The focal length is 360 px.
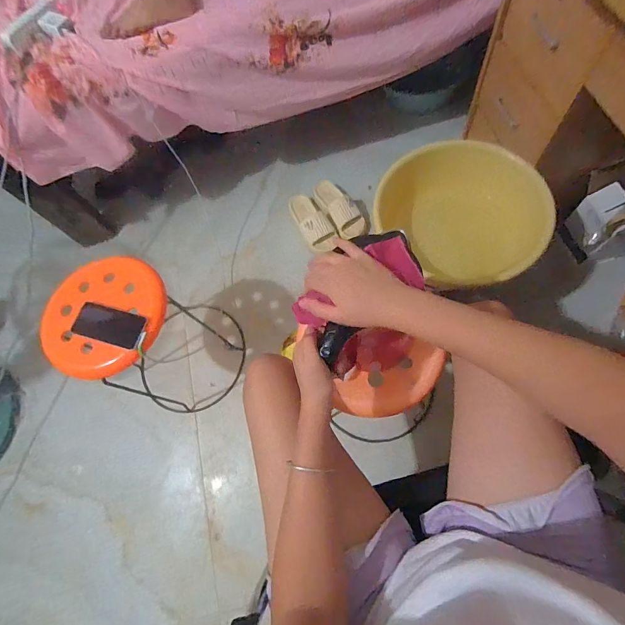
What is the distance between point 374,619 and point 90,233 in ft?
4.823

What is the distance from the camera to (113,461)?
1109mm

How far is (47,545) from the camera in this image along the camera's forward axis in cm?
104.8

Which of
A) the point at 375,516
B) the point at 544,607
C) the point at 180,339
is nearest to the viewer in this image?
the point at 544,607

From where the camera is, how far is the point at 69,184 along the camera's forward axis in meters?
1.260

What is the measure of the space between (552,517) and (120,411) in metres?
1.141

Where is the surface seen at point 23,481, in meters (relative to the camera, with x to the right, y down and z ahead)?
(-0.875, 0.512, 1.119)

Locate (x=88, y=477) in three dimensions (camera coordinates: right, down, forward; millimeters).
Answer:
(-674, 498, 1106)

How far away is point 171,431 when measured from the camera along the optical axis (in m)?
1.100

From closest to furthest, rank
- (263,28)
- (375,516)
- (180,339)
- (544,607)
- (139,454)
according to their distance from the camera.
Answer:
(544,607) → (375,516) → (263,28) → (139,454) → (180,339)

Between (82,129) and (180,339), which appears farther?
(180,339)

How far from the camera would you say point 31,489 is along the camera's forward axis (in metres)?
1.111

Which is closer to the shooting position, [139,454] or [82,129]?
[82,129]

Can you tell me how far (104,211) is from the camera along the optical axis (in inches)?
52.30

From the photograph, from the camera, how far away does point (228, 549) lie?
0.982 metres

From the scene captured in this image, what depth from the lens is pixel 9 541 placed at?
105.8 centimetres

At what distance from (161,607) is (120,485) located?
335 mm

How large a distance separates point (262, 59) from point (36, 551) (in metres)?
1.489

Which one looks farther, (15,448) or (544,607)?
(15,448)

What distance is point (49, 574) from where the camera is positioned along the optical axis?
1024 millimetres

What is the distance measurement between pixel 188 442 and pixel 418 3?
4.447 ft

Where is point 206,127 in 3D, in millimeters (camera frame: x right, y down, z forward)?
(-310, -544, 1050)

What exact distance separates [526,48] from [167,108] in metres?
0.893
